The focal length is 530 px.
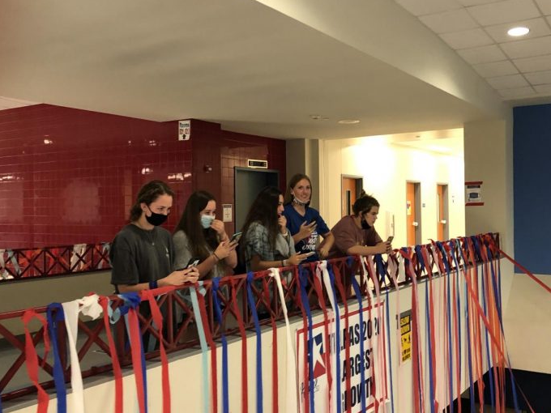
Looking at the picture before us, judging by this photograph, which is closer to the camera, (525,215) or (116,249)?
(116,249)

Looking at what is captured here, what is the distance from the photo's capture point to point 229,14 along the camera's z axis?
3.01 m

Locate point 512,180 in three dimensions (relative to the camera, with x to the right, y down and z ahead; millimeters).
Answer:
(3434, -371, 7546)

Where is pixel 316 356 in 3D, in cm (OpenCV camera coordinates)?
(25, 93, 328)

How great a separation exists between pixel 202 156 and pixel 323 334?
3.97 m

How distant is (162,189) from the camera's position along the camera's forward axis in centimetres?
305

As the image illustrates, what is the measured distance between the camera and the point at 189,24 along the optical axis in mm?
3198

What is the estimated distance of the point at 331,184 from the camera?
8.91 metres

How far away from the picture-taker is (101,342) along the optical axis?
2.12 meters

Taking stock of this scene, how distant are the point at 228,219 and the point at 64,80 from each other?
3.28 metres

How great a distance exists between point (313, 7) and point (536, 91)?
4691 mm

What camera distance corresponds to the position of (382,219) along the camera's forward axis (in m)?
10.8

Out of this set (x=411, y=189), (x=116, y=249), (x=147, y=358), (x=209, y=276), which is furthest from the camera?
(x=411, y=189)

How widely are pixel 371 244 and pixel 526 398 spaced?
393cm

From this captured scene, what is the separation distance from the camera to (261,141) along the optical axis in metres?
8.11

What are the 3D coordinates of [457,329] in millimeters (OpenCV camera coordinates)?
(1806, 1227, 5187)

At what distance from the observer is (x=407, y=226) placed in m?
11.6

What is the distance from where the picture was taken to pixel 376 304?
3.87 m

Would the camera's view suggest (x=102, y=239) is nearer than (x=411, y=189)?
Yes

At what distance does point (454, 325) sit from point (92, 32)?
13.4ft

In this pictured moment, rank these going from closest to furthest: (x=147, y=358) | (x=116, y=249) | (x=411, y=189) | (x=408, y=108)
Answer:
(x=147, y=358), (x=116, y=249), (x=408, y=108), (x=411, y=189)

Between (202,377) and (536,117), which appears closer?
(202,377)

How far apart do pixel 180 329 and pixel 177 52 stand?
2089 millimetres
